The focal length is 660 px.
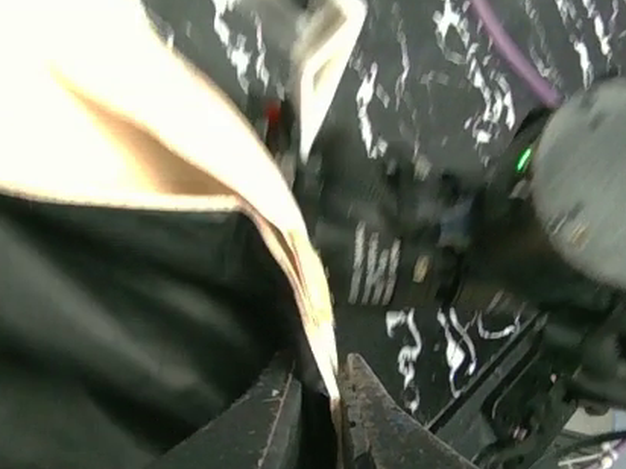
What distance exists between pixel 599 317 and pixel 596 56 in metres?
0.349

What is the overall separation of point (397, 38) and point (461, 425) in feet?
0.813

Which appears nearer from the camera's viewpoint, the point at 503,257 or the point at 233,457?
the point at 233,457

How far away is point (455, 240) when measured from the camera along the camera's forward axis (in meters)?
0.235

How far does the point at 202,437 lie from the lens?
93mm

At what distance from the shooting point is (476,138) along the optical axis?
43.0cm

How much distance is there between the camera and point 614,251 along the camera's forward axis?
0.562ft

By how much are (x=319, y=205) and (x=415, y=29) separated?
8.44 inches

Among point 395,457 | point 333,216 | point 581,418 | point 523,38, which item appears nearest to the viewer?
point 395,457

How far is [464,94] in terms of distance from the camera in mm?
424

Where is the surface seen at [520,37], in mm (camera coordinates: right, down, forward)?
(143, -135, 459)

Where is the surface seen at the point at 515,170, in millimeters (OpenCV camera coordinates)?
(57, -18, 185)

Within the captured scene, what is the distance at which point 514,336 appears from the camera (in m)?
0.454

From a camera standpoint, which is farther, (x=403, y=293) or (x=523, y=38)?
(x=523, y=38)

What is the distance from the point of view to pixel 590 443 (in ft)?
1.684

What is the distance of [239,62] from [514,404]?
0.959 feet

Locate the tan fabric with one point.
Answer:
(2, 81)

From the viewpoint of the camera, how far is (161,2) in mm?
303
